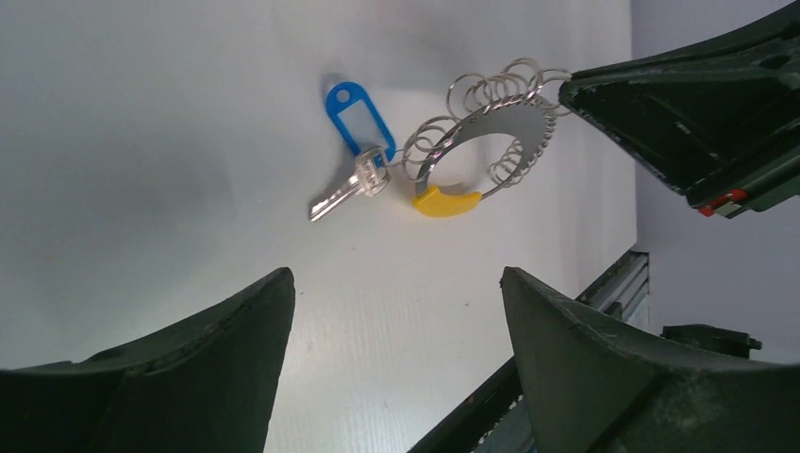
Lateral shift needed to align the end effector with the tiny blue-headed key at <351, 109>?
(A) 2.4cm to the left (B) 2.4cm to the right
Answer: A
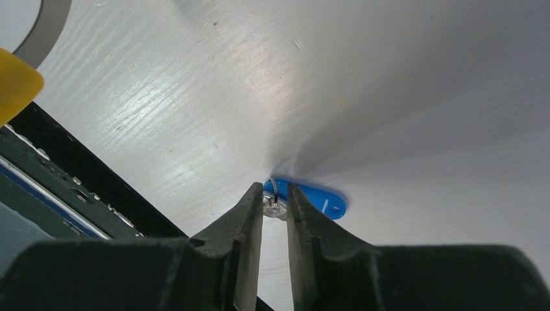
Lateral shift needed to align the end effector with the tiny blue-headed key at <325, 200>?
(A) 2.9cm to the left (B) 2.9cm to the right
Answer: B
